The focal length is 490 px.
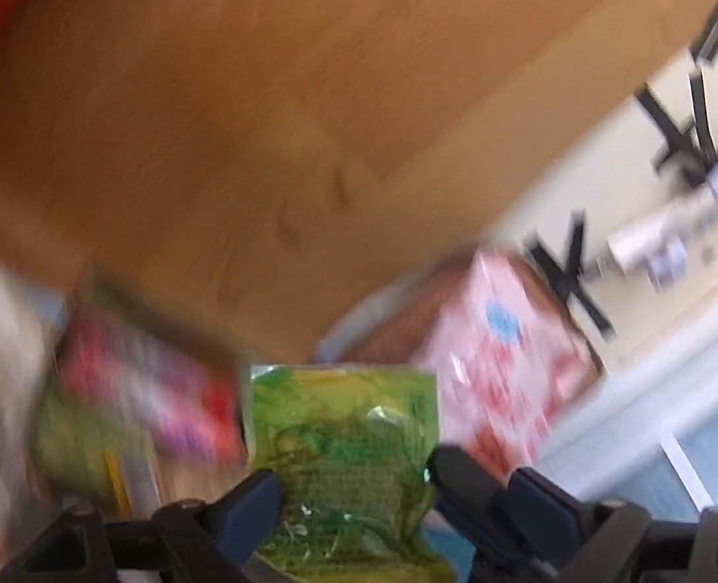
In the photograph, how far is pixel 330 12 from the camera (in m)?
0.251

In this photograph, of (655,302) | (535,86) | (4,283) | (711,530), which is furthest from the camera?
(655,302)

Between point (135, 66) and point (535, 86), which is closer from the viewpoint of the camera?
point (135, 66)

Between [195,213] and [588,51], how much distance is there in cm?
30.2

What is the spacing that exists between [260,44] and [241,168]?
8.4cm

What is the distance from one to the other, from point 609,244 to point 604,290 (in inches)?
3.38

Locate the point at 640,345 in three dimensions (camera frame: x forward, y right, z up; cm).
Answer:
(60.6, 39.4, -6.5)

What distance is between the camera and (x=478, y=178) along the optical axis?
1.124 feet

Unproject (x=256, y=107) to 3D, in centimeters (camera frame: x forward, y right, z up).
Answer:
(28.2, -6.3, 11.3)

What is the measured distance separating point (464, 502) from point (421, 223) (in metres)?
0.253

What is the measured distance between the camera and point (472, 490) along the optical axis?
0.140 meters

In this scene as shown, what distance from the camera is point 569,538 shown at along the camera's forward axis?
3.56 inches

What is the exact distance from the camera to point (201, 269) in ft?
1.183

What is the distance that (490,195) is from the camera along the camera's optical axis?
1.164 feet

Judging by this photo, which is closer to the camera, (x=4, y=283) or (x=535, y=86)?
(x=4, y=283)

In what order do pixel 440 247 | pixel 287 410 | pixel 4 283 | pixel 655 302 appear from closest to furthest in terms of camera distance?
pixel 287 410, pixel 4 283, pixel 440 247, pixel 655 302

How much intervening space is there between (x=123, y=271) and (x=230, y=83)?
0.529 feet

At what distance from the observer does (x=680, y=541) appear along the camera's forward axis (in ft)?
0.221

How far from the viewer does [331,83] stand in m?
0.280

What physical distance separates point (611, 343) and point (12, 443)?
2.099ft

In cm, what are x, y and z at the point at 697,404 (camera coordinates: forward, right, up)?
(53.6, 45.9, -13.9)

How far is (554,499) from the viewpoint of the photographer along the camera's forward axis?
0.101 m

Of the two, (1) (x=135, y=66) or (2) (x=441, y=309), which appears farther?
(2) (x=441, y=309)
